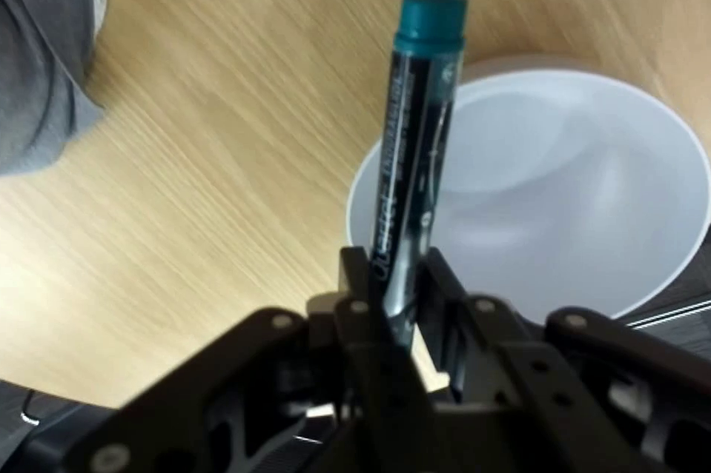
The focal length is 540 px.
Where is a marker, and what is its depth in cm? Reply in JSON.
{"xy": [420, 126], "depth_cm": 12.6}
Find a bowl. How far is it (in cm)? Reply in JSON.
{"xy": [560, 207], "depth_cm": 32.9}
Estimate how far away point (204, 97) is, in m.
0.331
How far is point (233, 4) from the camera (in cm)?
29.2
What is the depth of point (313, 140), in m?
0.337
